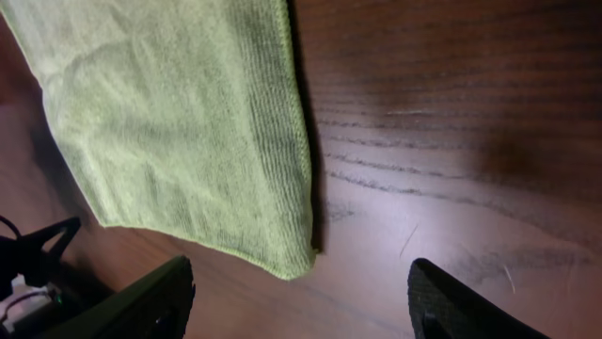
**Question:** Is the cloth seen at (x=164, y=74) left or right of the robot hand?
**Answer:** left

**Question:** how far do I still have to push forward to be even with the cloth seen at (x=164, y=74)
**Answer:** 11.9 centimeters

